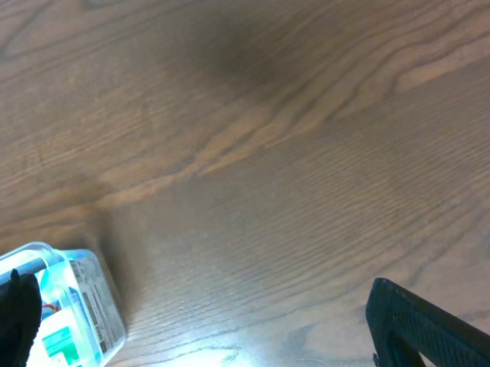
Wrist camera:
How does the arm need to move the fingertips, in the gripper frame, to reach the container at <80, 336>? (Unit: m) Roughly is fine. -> Left by 0.11 meters, then down by 0.17 meters, then forward by 0.14 meters
